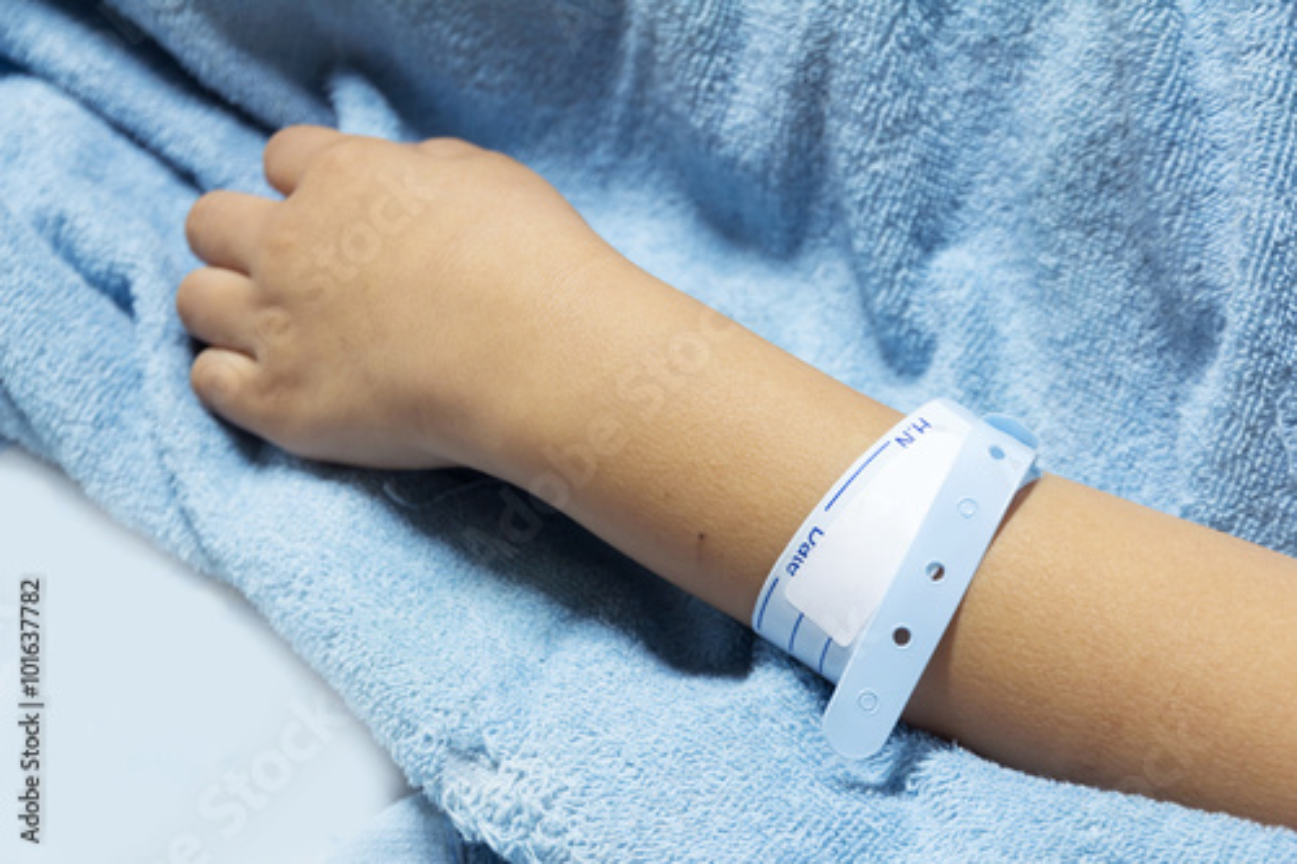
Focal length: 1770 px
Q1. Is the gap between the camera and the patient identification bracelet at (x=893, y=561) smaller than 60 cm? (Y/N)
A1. Y.

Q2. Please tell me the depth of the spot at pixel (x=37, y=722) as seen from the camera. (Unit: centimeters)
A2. Approx. 32.0 cm.

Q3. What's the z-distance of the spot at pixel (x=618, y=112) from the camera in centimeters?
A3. Approx. 36.4 cm.

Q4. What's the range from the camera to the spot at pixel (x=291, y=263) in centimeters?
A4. Approx. 34.3 cm.

